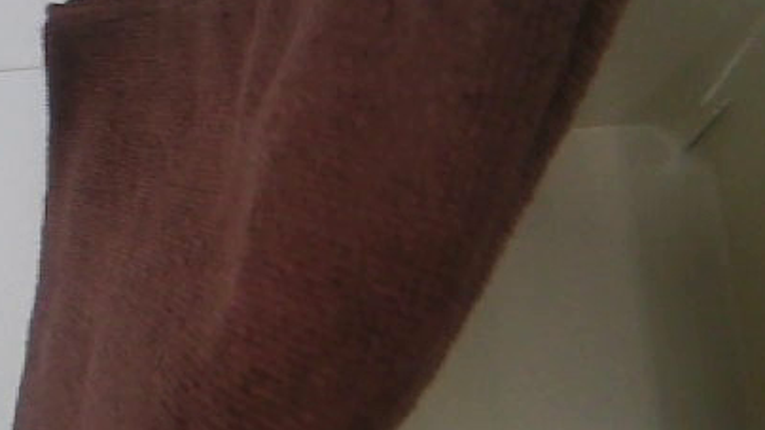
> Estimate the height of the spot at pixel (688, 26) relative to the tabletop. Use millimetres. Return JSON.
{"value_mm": 65}
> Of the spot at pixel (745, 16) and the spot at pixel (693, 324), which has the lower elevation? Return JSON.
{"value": "spot at pixel (693, 324)"}
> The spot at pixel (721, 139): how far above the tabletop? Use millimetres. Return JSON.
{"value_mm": 19}
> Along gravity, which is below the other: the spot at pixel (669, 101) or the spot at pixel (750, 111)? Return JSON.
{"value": "spot at pixel (669, 101)"}
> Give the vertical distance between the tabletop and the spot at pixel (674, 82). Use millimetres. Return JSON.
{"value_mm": 29}
